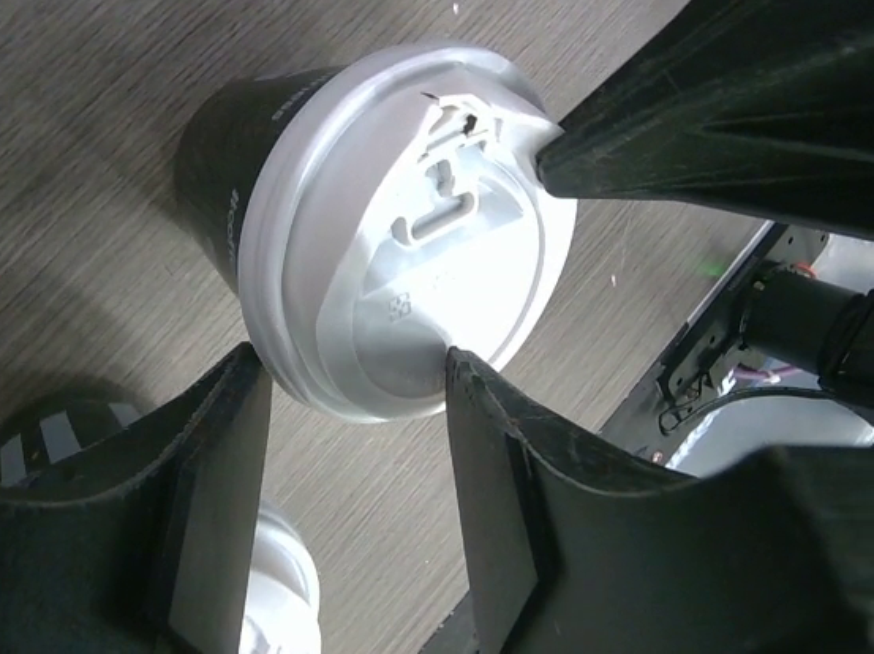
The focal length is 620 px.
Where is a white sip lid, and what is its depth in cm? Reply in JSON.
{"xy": [405, 236], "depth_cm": 12.8}
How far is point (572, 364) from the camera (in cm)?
36.7
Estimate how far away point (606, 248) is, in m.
0.347
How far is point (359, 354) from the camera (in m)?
0.130
